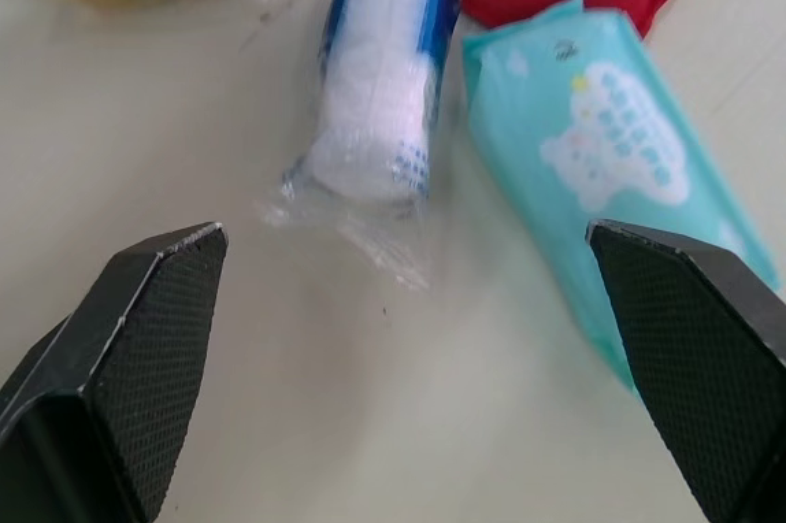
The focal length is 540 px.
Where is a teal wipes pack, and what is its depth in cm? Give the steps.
Pixel: (636, 156)
Edge pixels: (527, 226), (691, 127)
Span in the image = √((691 − 527)² + (226 − 127)²) = 192 px
Actual span ≈ 5.0 cm
Distance = focal length × actual span / span in the image = 540 × 5.0 / 192 = 14.1 cm
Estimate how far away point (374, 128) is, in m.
0.139
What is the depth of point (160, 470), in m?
0.070
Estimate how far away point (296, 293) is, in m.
0.137
